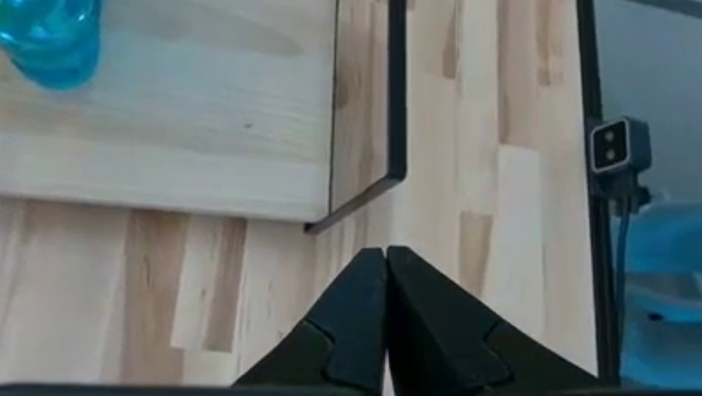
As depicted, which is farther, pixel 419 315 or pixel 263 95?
pixel 263 95

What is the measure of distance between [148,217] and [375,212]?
18.2 centimetres

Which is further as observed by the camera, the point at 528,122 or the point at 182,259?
the point at 528,122

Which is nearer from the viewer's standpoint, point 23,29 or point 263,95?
point 23,29

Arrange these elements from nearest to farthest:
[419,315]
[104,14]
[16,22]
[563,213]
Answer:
[419,315]
[16,22]
[104,14]
[563,213]

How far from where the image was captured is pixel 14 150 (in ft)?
1.210

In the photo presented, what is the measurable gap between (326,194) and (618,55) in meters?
1.704

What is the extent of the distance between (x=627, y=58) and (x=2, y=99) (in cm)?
187.3

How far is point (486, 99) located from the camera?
541mm

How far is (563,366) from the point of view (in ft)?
0.208

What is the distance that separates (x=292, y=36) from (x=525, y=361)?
41.6 centimetres

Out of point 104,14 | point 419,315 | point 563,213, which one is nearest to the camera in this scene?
point 419,315

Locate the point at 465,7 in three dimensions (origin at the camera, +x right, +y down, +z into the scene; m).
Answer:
(0.113, -0.189, 0.560)

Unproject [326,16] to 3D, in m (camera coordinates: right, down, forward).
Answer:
(-0.020, -0.148, 0.460)

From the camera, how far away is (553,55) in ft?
1.892

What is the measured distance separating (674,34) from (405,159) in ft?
6.618

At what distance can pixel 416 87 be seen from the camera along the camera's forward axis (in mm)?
522

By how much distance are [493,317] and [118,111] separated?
14.74 inches

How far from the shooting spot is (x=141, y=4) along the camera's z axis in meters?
0.416

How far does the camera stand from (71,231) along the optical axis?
1.342 feet

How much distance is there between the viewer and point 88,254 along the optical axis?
0.409 m

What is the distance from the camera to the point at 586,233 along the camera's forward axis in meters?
0.538

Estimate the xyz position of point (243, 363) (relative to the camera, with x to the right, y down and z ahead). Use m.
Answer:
(-0.079, 0.122, 0.424)
